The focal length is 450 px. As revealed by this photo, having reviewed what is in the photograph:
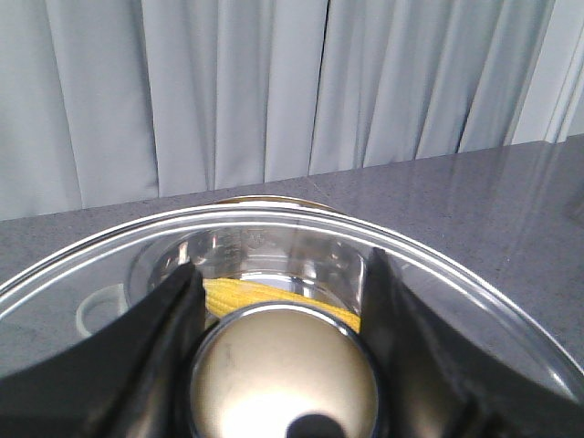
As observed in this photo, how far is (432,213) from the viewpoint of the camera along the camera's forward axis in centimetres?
77.0

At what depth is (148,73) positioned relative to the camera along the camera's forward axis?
2.101 feet

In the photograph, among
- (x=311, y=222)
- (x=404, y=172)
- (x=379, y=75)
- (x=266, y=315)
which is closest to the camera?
(x=266, y=315)

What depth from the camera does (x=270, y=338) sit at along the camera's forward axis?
99mm

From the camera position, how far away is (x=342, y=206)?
76.8 cm

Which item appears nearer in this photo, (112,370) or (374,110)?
(112,370)

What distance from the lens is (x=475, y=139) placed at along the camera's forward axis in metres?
1.038

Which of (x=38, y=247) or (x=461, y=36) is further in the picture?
(x=461, y=36)

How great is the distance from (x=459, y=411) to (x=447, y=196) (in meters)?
0.804

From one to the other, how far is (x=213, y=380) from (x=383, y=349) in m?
0.040

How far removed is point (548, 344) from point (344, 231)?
8.9cm

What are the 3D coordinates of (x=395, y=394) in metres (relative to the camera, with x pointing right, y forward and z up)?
(0.022, 0.095, -0.041)

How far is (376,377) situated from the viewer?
0.098 meters

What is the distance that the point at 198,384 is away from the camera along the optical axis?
0.299 feet

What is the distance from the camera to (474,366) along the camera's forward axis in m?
0.076

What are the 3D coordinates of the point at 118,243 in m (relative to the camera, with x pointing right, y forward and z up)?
(-0.075, 0.193, -0.019)

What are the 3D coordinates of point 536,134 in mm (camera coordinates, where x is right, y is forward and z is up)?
(603, 1118, 159)

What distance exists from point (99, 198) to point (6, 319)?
57.7cm

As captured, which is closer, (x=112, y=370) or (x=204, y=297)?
(x=112, y=370)

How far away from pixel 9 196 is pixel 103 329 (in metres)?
0.679

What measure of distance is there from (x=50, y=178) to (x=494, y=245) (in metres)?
0.669

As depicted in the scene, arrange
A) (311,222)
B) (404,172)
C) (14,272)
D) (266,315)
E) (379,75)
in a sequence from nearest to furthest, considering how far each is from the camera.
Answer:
(266,315) → (311,222) → (14,272) → (379,75) → (404,172)

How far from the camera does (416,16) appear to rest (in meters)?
0.796
